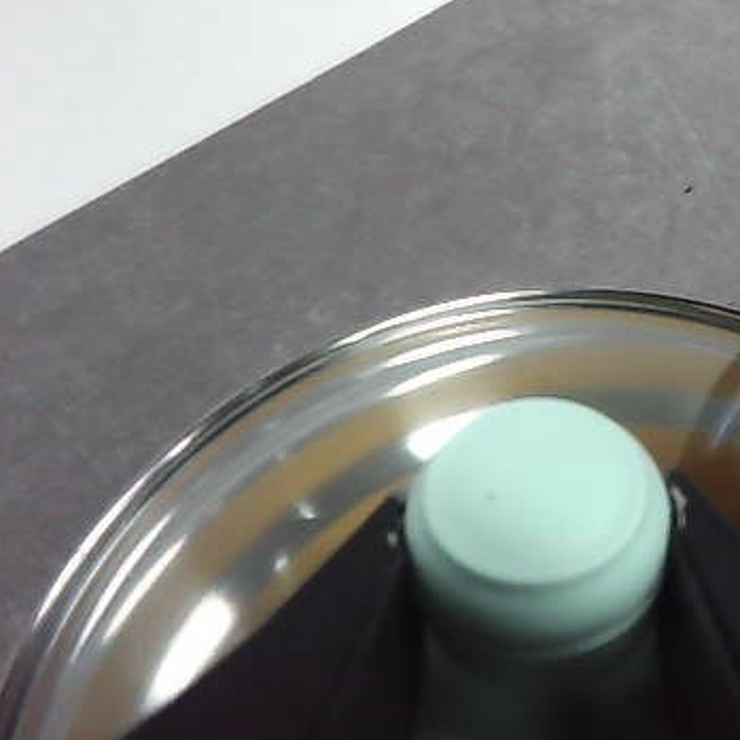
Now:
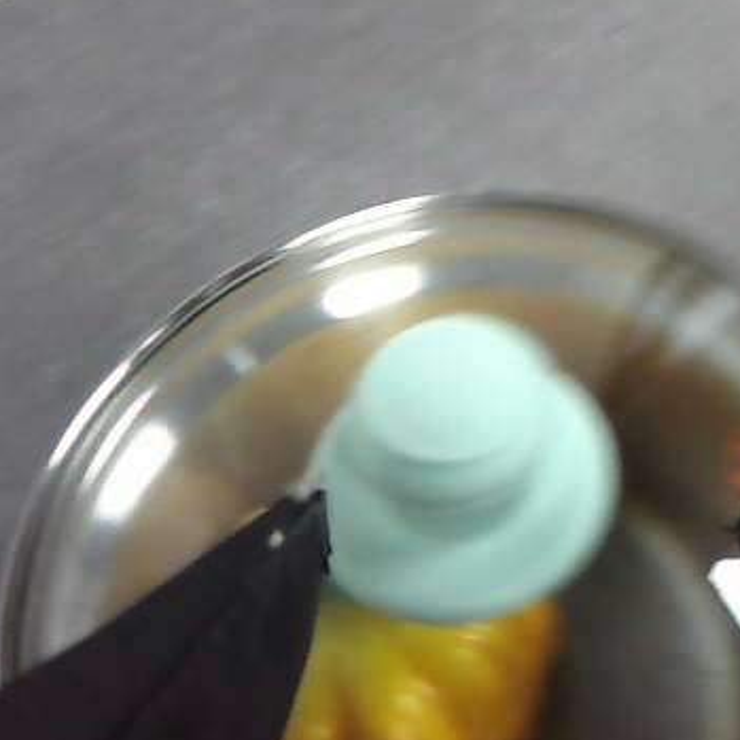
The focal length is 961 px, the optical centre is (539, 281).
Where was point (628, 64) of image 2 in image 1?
[704, 220]
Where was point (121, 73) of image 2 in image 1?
[192, 270]
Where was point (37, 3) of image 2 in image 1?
[114, 213]
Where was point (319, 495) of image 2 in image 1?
on the gripper
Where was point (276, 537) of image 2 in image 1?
on the gripper
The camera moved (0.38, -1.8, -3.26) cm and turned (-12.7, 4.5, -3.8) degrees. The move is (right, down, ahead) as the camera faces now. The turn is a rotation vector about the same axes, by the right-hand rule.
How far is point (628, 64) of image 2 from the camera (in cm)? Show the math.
Same point in image 1: (704, 220)
Lens distortion: small
Without the rotation = (704, 220) rotated by (12.7, -4.5, 3.8) degrees = (643, 10)
Shift in y = 10 − 64 = -54 px
Pixels from centre = 10 − 281 = -271 px
Depth = (focal length × move down − pixels from centre × move ahead) ÷ shift = (961 × (-1.8) − (-271) × (-3.26)) ÷ (-54) = (-1729.8 − 883.46) ÷ (-54) = -2613.26 ÷ (-54) = 48.4 cm
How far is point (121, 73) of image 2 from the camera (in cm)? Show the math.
Same point in image 1: (192, 270)
Lens distortion: small
Without the rotation = (192, 270) rotated by (12.7, -4.5, 3.8) degrees = (100, 21)
Shift in y = 21 − 73 = -52 px
Pixels from centre = 21 − 281 = -260 px
Depth = (focal length × move down − pixels from centre × move ahead) ÷ shift = (961 × (-1.8) − (-260) × (-3.26)) ÷ (-52) = (-1729.8 − 847.6) ÷ (-52) = -2577.4 ÷ (-52) = 49.6 cm
